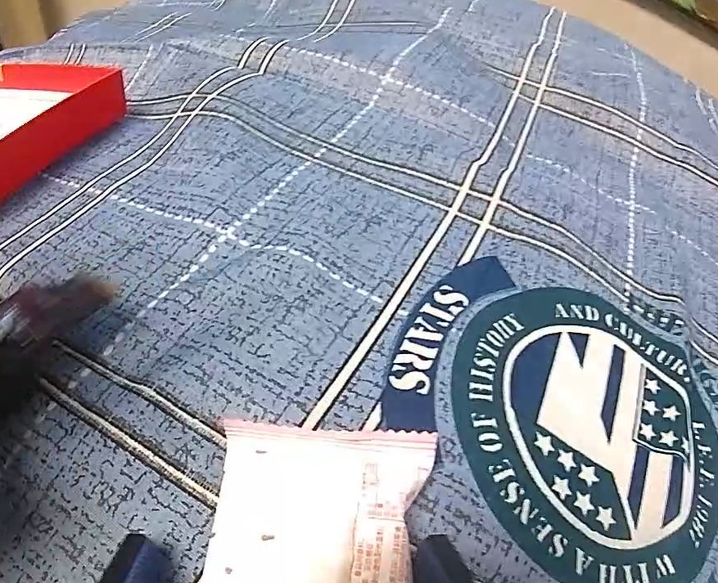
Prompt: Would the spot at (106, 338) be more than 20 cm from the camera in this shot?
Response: no

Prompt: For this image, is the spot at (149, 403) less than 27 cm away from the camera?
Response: yes

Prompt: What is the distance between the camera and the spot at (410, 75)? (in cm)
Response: ~28.4 cm

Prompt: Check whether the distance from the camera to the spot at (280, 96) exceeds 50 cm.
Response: no

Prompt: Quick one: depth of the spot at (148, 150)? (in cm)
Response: ~23.4 cm

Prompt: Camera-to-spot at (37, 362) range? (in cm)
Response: ~12.7 cm

